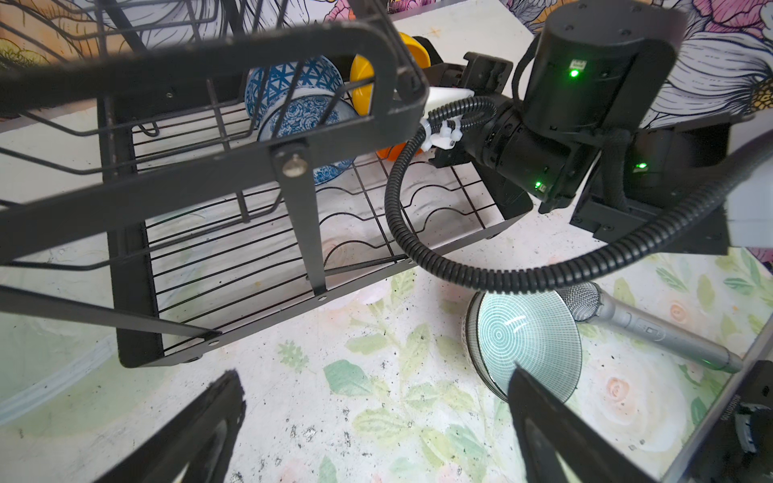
Q: State the lateral offset of the silver microphone with respect to the gripper tips.
A: From here, 24.7 centimeters to the right.
Q: How far past the fingertips, in the pointing direction, is the silver microphone?
A: 17.2 centimeters.
